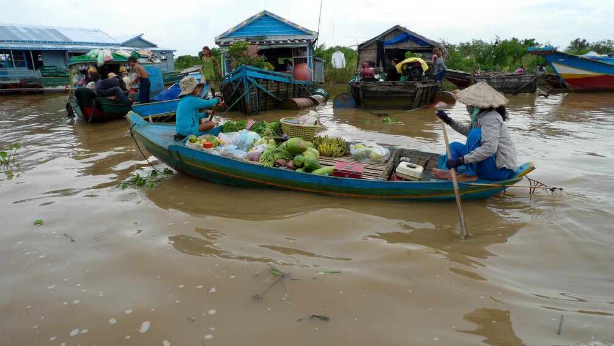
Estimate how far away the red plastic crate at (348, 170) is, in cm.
451.6
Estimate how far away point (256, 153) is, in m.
4.938
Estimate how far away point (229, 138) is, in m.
5.469
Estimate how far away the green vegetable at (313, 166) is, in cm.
463.7
